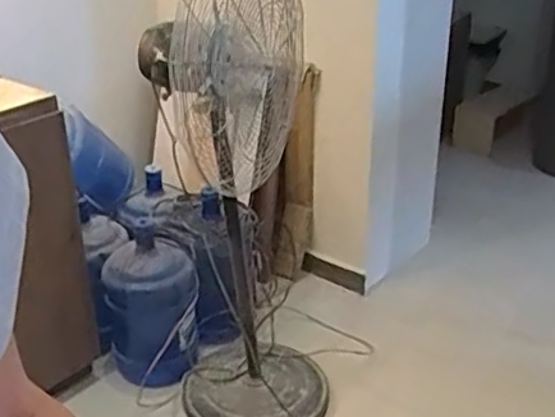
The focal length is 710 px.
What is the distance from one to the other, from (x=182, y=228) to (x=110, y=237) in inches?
8.72

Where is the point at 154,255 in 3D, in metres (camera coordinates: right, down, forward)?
(-0.364, 0.137, 2.091)

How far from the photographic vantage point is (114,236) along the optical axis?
7.161ft

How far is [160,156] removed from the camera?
8.506 ft

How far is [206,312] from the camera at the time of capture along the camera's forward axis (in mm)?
2143

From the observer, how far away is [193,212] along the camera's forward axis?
7.384ft

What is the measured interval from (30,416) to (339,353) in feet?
6.371

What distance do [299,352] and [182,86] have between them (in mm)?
1160

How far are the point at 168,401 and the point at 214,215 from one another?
1.862ft

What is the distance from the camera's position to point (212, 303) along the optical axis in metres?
2.088

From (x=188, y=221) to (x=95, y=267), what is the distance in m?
0.317

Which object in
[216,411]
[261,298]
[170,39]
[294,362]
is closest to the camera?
[170,39]

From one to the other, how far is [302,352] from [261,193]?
2.165 feet

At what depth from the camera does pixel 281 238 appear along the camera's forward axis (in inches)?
106.69

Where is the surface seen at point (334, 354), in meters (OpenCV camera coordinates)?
(0.180, 0.466, 2.290)

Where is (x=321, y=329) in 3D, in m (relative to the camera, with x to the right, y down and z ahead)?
(0.147, 0.405, 2.410)

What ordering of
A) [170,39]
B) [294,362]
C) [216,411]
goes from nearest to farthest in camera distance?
[170,39] → [216,411] → [294,362]

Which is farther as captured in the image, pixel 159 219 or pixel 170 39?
pixel 159 219

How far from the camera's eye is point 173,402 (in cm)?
208.1

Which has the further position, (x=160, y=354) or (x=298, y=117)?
(x=298, y=117)

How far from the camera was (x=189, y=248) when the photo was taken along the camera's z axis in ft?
7.005

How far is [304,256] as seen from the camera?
2723mm

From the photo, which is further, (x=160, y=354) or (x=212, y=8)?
(x=160, y=354)
